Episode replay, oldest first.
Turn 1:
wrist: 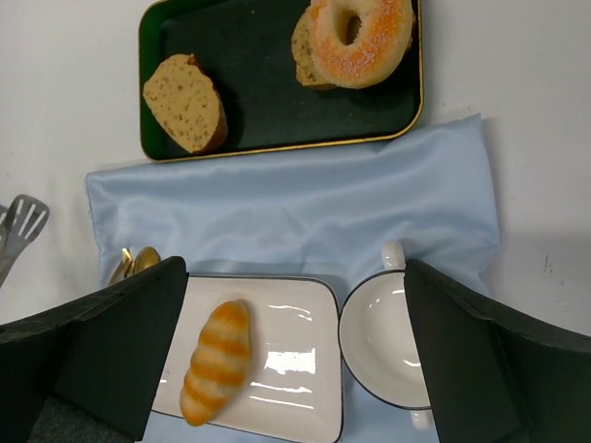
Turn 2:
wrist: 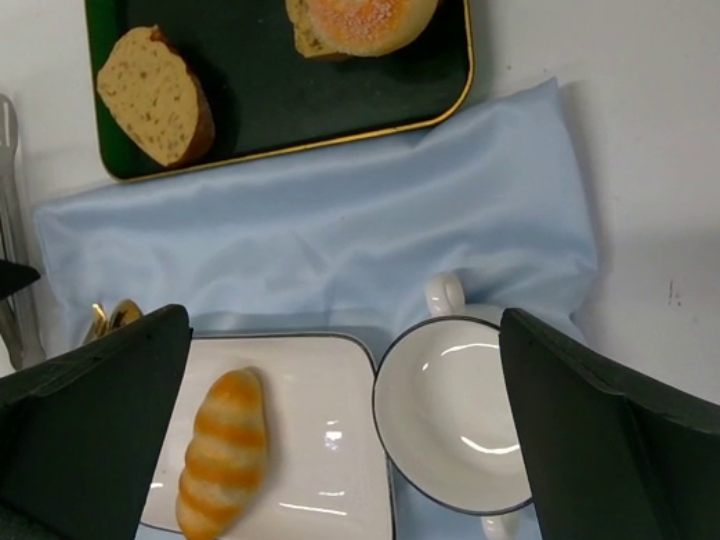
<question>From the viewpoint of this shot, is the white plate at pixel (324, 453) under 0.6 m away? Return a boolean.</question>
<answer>True</answer>
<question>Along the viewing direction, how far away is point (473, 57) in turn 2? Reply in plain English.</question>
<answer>The estimated depth of point (473, 57) in turn 2 from the camera is 0.293 m.</answer>
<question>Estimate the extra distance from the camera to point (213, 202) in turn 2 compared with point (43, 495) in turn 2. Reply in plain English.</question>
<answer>The range offset of point (213, 202) in turn 2 beyond point (43, 495) in turn 2 is 0.311 m.</answer>
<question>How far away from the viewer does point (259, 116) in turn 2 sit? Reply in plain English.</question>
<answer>In camera coordinates, point (259, 116) in turn 2 has a depth of 0.384 m.</answer>
